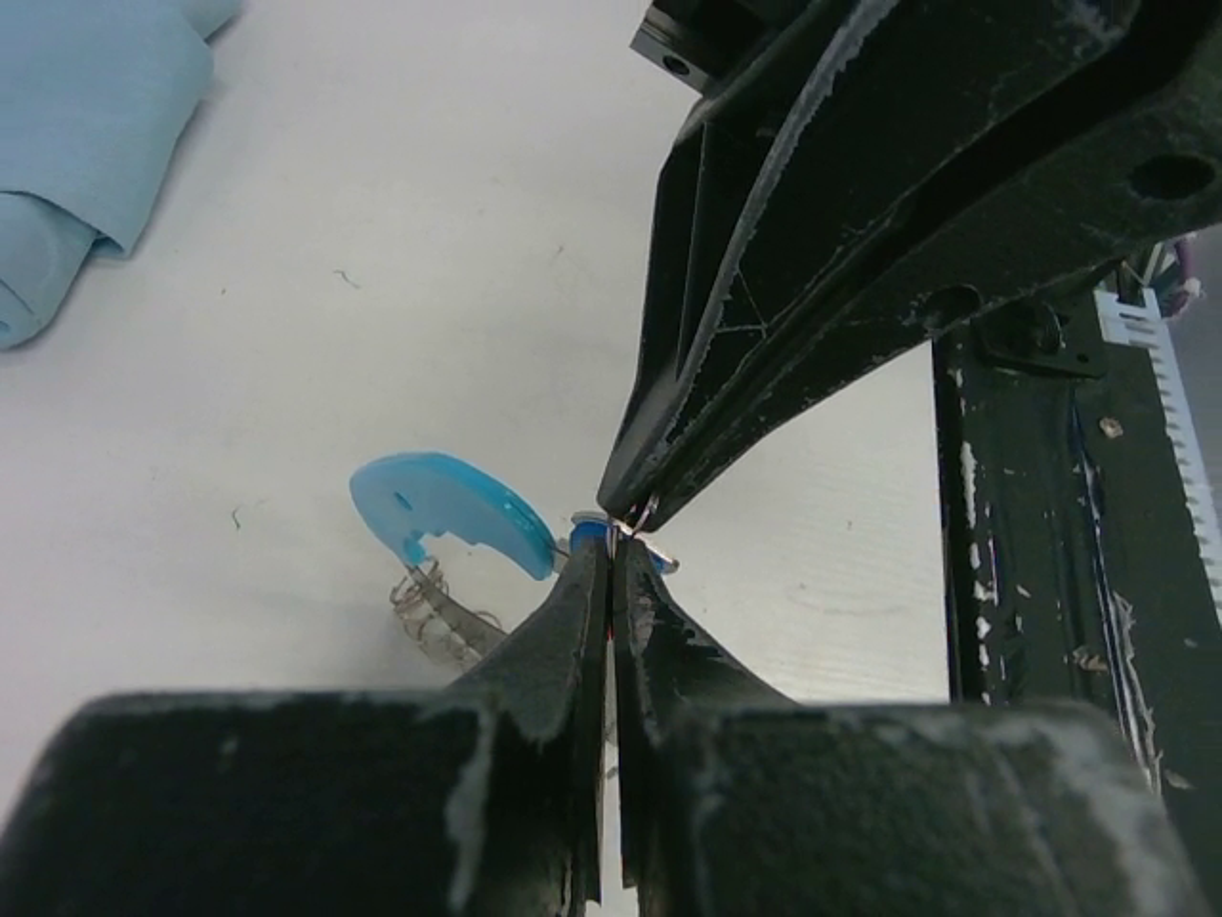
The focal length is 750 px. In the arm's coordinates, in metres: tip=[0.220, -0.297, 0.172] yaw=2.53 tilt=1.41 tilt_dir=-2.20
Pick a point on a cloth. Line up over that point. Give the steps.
Cloth: at (104, 77)
Spot straight below the gripper: (582, 716)
Error right in the image ≈ -0.240 m
Error up in the image ≈ 0.286 m
Image right, in the arm's axes = (cos(yaw), sin(yaw)) = (cos(2.53), sin(2.53)) = (-0.819, 0.574)
Image up, in the arm's axes = (-sin(yaw), cos(yaw)) = (-0.574, -0.819)
Move = error right × image right + error up × image up = -0.240 × (-0.819, 0.574) + 0.286 × (-0.574, -0.819) = (0.032, -0.372) m
Target = tip + move = (0.220, -0.297) + (0.032, -0.372) = (0.252, -0.669) m
Distance to move = √(0.032² + (-0.372)²) = 0.373 m
Lined up already (within 0.02 m)? 0.373 ≥ 0.02, so no
